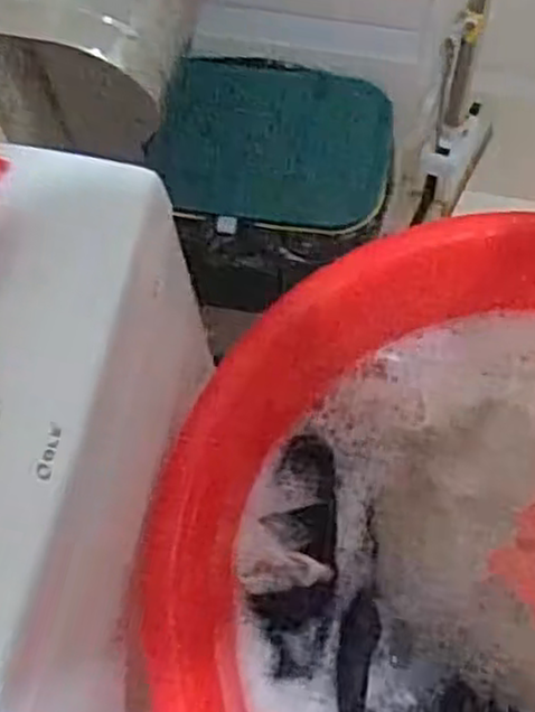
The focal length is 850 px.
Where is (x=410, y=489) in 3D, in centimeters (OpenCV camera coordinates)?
(10.7, 9.9, 63.0)

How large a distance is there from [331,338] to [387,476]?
0.112m

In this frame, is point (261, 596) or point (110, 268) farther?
point (261, 596)

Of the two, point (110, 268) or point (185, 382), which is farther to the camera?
point (185, 382)

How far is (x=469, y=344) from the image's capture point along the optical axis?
0.658 m

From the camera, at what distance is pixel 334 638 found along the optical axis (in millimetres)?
587

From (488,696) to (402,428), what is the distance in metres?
0.193

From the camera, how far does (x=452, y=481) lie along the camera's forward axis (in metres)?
0.631

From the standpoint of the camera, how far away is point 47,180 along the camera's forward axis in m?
0.470

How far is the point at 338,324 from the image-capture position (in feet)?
2.114

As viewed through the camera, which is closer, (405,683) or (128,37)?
(128,37)

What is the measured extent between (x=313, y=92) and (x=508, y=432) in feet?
1.108

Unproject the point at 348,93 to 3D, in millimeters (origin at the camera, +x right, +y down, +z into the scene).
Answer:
(72, -233, 736)

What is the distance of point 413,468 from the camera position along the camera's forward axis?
0.635m

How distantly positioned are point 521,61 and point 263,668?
0.800 m

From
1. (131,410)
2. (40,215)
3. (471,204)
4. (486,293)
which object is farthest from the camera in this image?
(471,204)

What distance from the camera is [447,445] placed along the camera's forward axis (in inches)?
25.23

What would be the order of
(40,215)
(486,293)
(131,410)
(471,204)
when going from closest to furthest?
(40,215)
(131,410)
(486,293)
(471,204)

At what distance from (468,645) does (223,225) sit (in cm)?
38.2

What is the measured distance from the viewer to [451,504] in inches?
24.61

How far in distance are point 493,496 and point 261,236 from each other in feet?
0.935

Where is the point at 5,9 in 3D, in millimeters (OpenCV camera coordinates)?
(-150, -198, 482)

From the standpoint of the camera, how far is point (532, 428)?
0.641 meters
